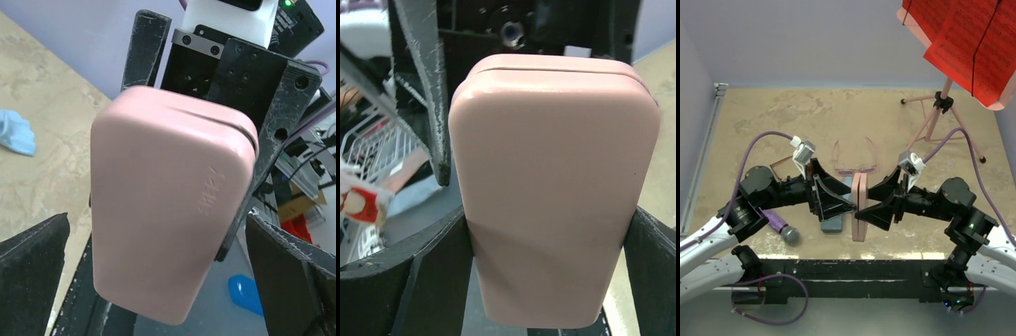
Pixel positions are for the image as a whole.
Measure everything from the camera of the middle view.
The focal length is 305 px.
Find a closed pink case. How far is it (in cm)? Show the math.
Pixel: (551, 182)
Edges: (459, 187), (639, 197)
Size in the image = √((639 − 459)² + (197 − 187)²) = 180 px
Real size ≈ 6.5 cm
Distance from the camera = focal length × real size / size in the image = 305 × 6.5 / 180 = 11.0 cm
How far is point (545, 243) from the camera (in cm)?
12.6
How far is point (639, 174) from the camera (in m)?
0.106
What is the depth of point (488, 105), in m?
0.089
